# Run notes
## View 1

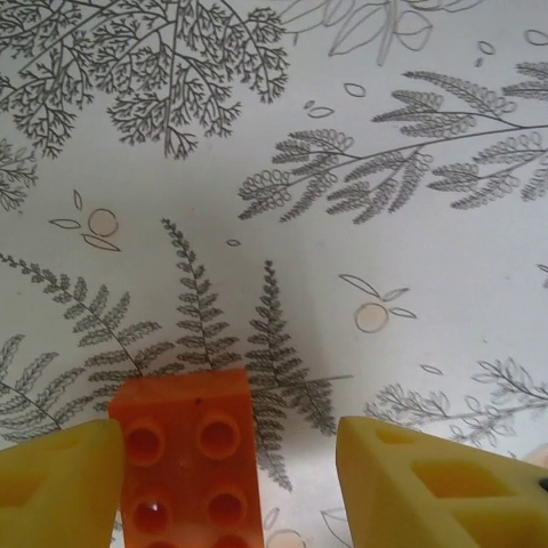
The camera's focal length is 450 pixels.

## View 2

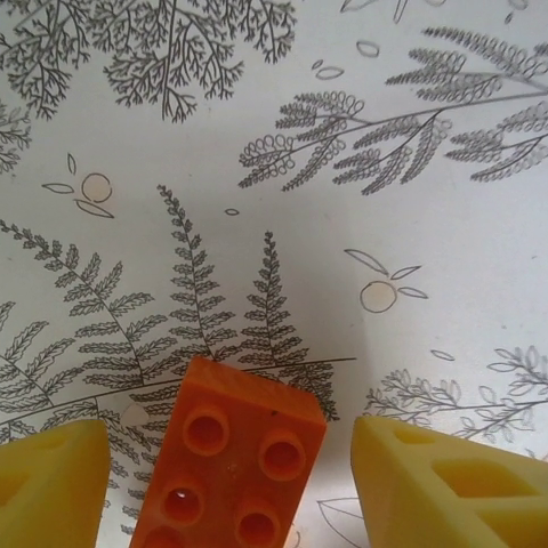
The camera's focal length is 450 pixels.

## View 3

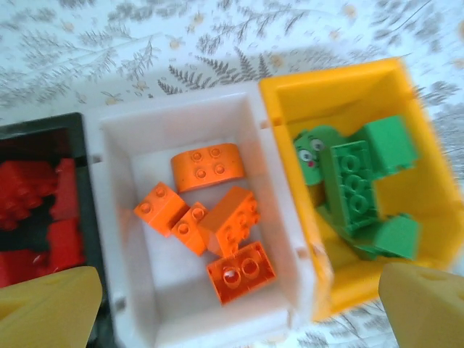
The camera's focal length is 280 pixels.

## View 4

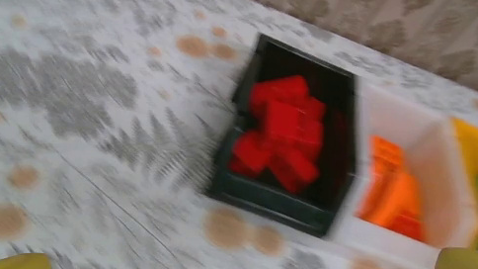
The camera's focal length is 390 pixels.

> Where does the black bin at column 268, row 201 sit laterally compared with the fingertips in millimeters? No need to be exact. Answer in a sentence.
The side offset from the fingertips to the black bin at column 268, row 201 works out to 25 mm right.
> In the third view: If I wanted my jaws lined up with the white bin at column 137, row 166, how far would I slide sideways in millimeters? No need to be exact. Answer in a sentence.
To be in line with the white bin at column 137, row 166, the fingertips should slide 90 mm left.
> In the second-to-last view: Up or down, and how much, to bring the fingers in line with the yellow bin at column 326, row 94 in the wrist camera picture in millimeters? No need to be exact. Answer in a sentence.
Viewed through the wrist-mounted camera, the yellow bin at column 326, row 94 is displaced vertically from the gripper's boresight by 30 mm up.
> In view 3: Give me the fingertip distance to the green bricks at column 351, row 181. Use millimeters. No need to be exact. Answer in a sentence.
The green bricks at column 351, row 181 are located 159 mm from the end effector's fingertips.
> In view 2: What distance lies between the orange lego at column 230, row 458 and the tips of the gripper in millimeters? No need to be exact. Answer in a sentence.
Measured at the fingertips, my distance to the orange lego at column 230, row 458 is 4 mm.
